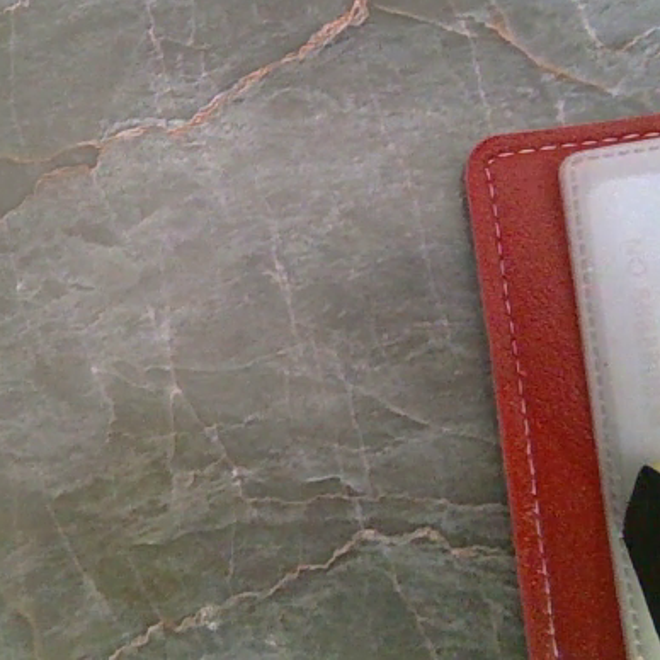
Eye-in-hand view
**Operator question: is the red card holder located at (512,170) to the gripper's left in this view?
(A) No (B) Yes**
(A)

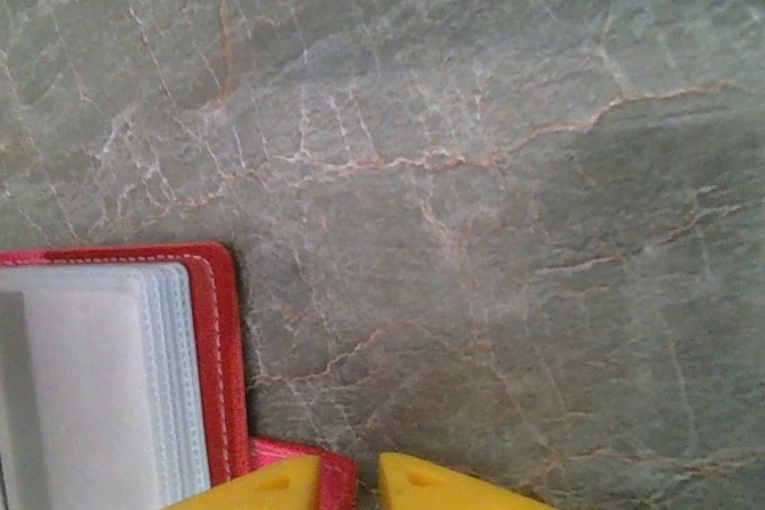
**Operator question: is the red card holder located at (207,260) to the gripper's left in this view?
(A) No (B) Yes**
(B)

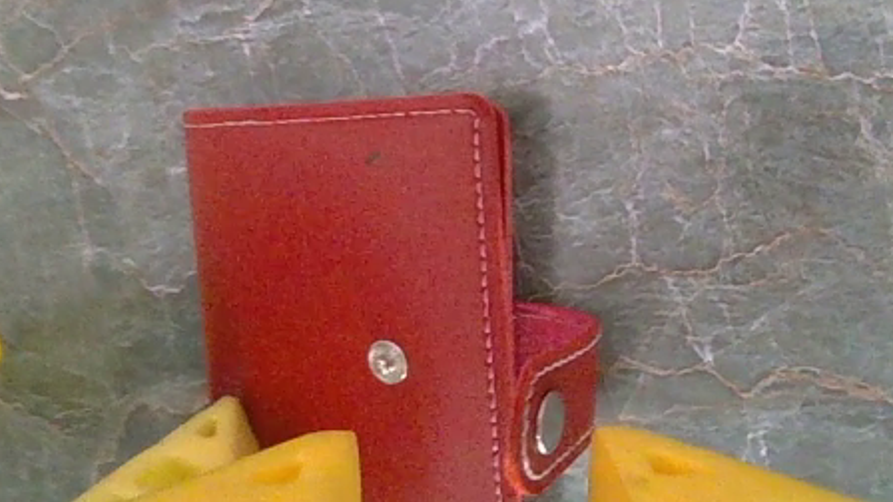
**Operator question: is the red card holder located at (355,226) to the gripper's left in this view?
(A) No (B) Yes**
(B)

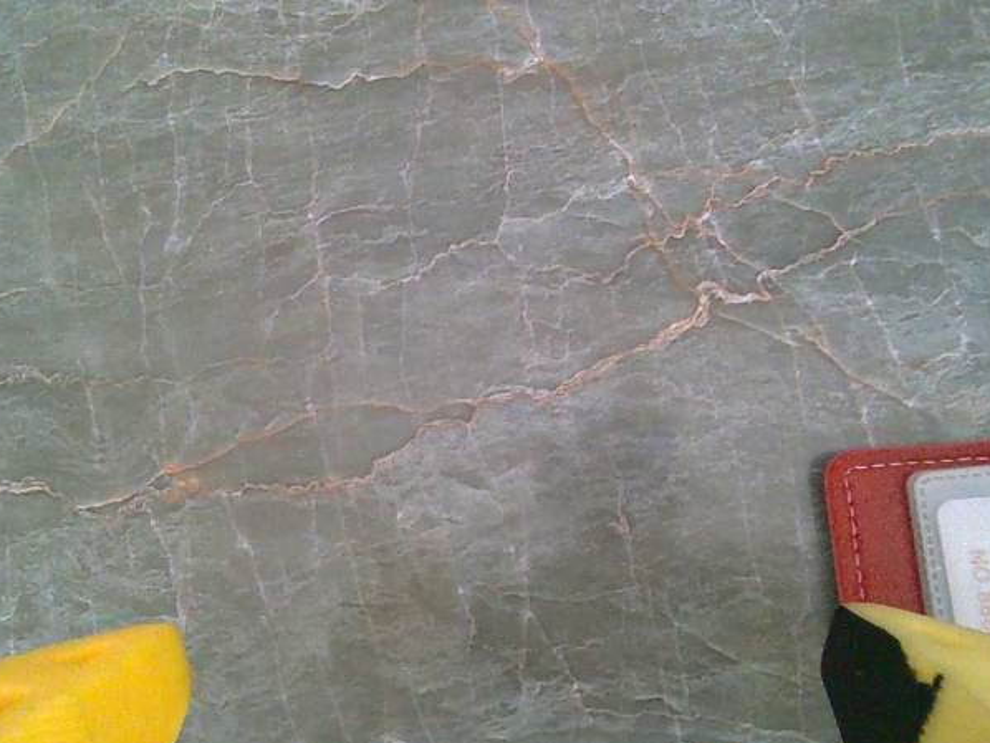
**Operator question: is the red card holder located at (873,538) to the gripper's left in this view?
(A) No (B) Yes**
(A)

